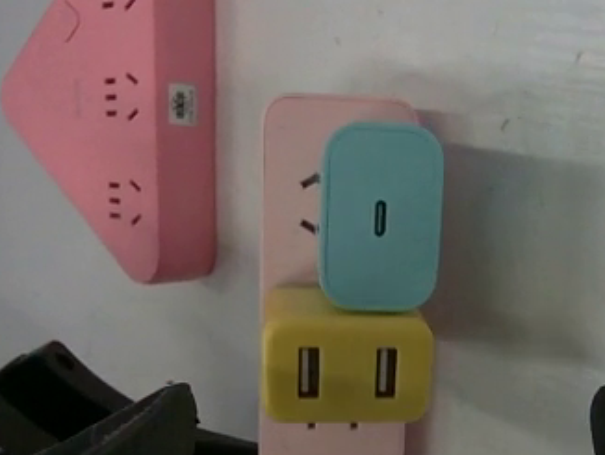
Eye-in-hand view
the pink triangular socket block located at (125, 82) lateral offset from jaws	left by 0.11 m
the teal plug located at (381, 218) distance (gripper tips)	0.04 m
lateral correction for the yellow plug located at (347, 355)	left
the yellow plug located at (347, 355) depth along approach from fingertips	0.02 m
